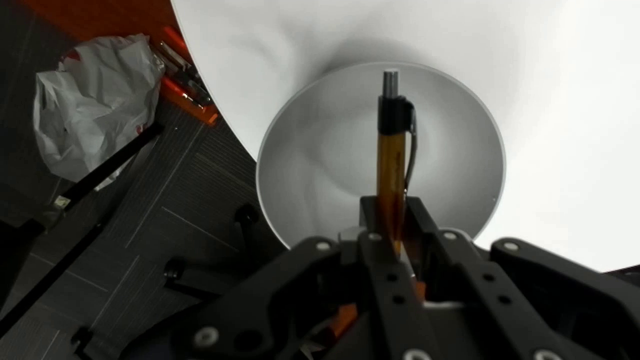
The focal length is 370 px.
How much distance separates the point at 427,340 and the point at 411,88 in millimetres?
231

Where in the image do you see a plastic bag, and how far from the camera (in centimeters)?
(99,104), 83.0 centimeters

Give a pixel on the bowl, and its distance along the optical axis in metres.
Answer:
(325, 149), 0.309 metres

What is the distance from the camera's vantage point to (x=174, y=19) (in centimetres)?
95.3

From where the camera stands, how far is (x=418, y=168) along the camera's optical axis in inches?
12.32

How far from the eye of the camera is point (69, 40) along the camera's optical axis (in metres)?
1.00

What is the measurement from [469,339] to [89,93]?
0.95 metres

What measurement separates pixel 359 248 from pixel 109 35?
1.11 m

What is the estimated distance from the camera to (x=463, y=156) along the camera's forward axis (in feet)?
0.93

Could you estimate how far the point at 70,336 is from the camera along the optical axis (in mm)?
1555

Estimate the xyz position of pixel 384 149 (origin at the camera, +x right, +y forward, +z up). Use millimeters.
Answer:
(24, 145, 13)

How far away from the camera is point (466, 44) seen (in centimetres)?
27.2

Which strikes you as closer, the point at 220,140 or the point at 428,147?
the point at 428,147

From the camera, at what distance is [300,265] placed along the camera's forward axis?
110mm

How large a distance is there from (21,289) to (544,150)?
6.024 ft

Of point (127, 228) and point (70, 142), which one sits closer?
point (70, 142)

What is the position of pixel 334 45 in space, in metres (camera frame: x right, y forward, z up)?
(0.009, 0.275, 0.102)

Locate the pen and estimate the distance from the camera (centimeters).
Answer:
(391, 155), 14.4 centimeters

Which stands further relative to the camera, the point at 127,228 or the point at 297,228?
the point at 127,228

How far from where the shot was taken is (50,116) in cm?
80.9
